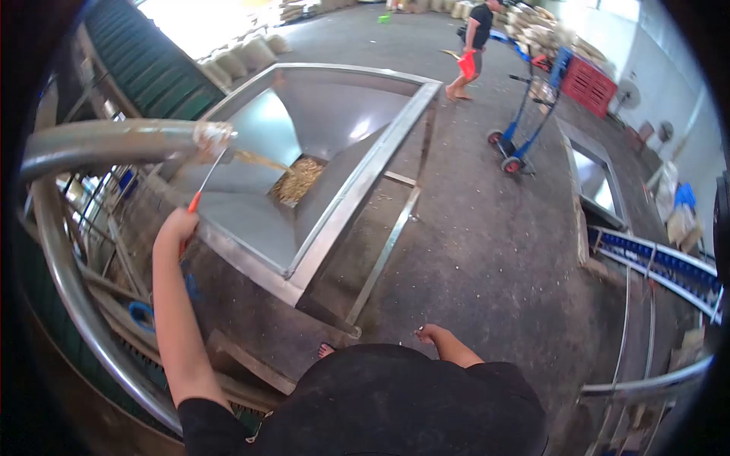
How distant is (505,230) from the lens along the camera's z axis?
159.2 cm

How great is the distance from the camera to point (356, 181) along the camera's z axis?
537 millimetres

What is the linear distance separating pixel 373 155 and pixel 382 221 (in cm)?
109.6

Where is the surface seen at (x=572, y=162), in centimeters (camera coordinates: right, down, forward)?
(219.6, -74.8, 184.1)

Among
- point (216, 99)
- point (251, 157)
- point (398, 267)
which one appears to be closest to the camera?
point (251, 157)

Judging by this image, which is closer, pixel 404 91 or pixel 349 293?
pixel 404 91

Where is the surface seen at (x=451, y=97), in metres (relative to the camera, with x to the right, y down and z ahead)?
(0.838, -1.450, 2.181)

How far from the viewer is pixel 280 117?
1.036 meters

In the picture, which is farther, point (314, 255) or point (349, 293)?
point (349, 293)

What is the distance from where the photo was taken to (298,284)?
0.419m

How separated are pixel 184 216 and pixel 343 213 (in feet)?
1.099

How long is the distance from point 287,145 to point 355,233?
74.8 centimetres

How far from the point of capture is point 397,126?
638 millimetres

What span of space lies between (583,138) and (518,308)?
2.487 m

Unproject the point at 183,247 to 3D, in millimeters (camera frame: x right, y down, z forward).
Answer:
(-371, 35, 338)

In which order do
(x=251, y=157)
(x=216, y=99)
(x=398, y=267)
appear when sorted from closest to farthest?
(x=251, y=157) → (x=216, y=99) → (x=398, y=267)

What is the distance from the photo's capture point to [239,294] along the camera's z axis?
129.8 cm

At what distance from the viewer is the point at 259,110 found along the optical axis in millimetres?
1002

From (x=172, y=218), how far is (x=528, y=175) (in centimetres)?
237.7

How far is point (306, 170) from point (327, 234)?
2.290ft

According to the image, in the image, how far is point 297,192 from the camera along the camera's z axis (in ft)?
3.524

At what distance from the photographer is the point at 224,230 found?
0.497 metres
